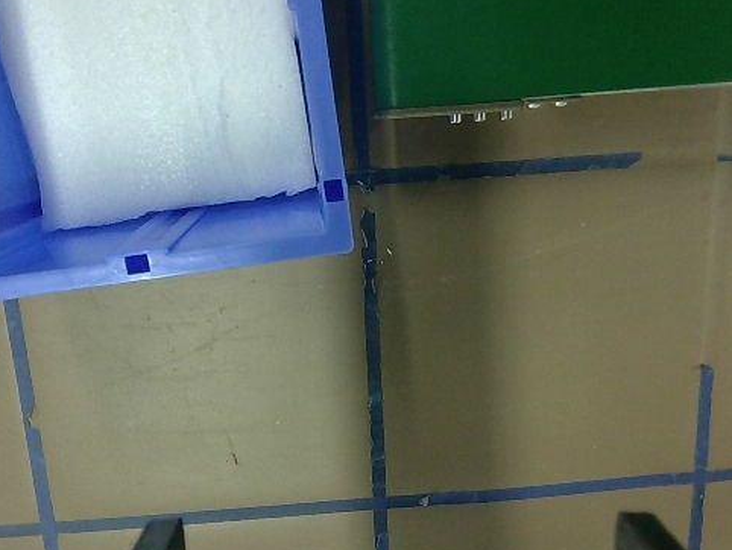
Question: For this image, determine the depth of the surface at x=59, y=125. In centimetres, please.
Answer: About 40.4 centimetres.

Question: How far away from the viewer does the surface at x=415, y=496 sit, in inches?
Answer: About 20.3 inches.

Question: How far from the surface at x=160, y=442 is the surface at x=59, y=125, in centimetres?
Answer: About 22.5 centimetres.

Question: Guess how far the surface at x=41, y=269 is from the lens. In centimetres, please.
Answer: About 32.5 centimetres.

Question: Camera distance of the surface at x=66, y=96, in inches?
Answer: About 15.8 inches.

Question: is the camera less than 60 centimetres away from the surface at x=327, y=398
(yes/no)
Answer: Yes.

